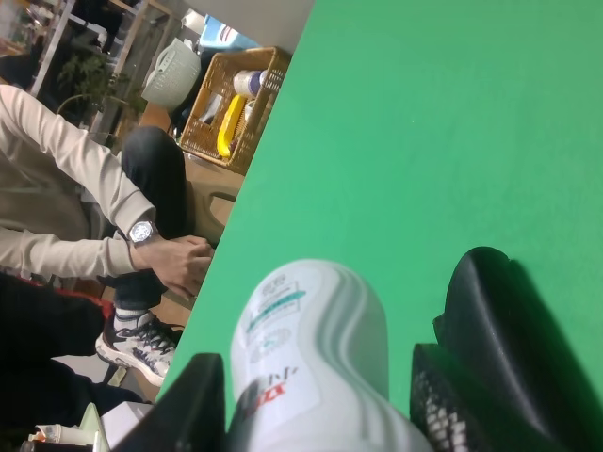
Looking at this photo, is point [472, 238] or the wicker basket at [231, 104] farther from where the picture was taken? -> The wicker basket at [231, 104].
